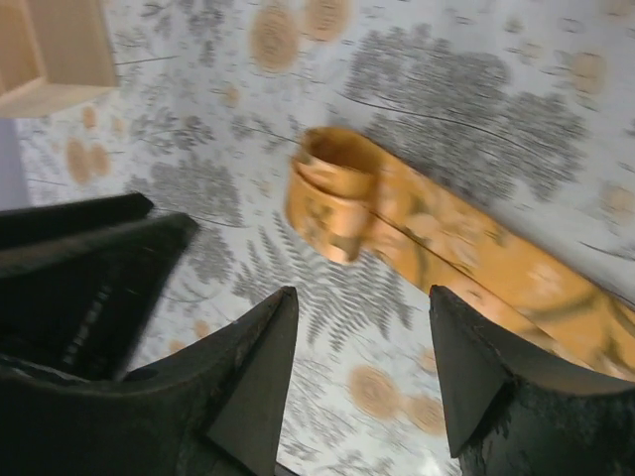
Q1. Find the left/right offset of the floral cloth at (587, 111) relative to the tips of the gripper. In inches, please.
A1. 3.9 right

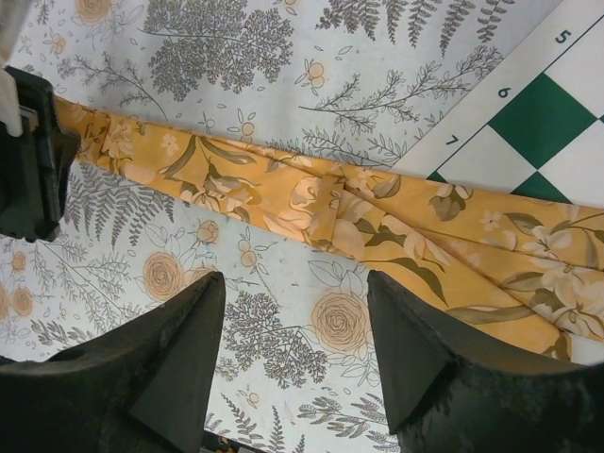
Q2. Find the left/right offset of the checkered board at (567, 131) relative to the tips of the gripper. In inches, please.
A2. 5.6 right

